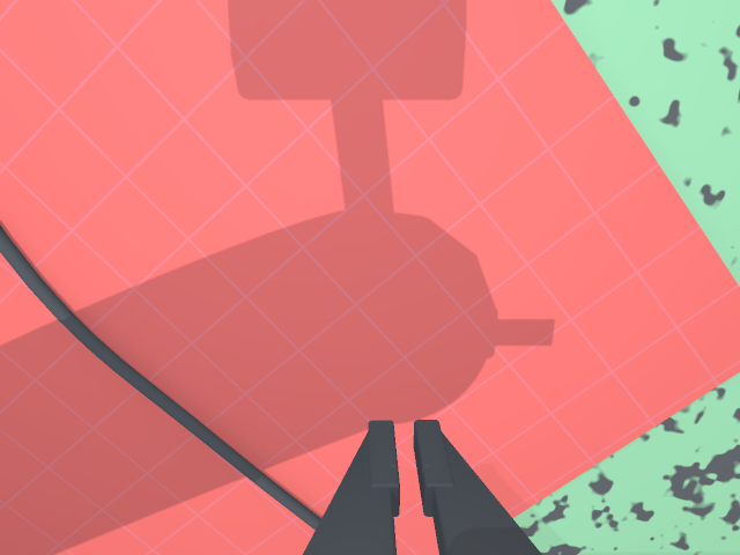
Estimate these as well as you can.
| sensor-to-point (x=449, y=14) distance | 141 mm |
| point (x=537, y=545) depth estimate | 204 mm |
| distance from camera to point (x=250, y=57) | 144 mm |
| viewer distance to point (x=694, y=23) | 145 mm |
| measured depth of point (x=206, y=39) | 143 mm |
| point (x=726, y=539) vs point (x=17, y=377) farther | Point (x=726, y=539) |
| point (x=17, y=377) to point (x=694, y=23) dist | 249 mm |
